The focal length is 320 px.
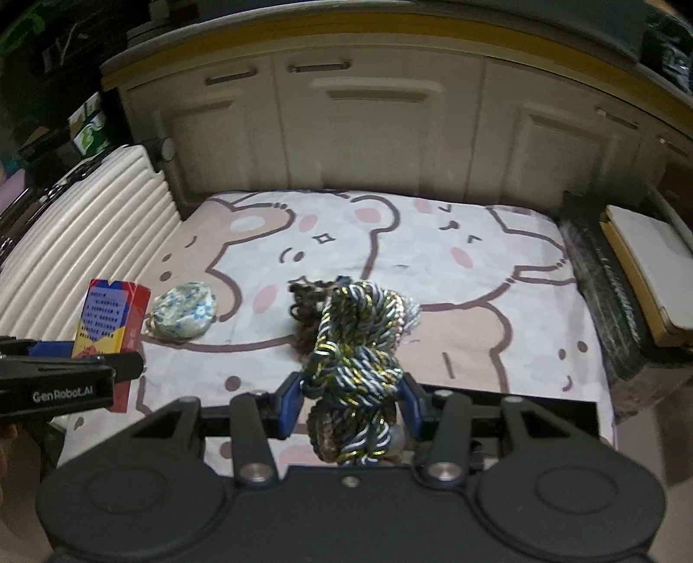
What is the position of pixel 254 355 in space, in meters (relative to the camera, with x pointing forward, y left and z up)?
(0.362, 0.118, -0.057)

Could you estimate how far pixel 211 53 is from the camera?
38.3 cm

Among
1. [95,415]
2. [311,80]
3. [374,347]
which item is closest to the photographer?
[374,347]

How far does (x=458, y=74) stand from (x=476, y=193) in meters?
0.226

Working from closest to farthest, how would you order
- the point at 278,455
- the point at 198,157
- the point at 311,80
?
the point at 278,455 < the point at 311,80 < the point at 198,157

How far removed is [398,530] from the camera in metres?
0.043

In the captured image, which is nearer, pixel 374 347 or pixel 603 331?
pixel 374 347

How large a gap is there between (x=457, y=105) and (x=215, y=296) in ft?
1.537

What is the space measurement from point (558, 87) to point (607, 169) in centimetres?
18.8

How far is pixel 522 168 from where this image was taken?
1.572 ft

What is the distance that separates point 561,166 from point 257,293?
55.2 cm

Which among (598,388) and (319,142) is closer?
(598,388)

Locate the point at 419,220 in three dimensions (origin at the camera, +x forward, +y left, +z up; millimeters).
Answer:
(509, -105, 140)

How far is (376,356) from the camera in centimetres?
12.7

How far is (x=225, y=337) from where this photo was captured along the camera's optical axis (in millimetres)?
381

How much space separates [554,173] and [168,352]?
2.227 feet

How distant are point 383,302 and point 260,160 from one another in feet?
1.780

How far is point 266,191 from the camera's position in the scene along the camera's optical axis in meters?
0.608

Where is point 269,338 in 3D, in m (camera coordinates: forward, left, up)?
(0.376, 0.102, -0.039)

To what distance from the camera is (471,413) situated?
0.082 metres

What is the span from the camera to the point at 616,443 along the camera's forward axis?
27.2 cm

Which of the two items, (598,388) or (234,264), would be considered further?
(234,264)

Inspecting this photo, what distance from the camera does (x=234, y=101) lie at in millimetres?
461
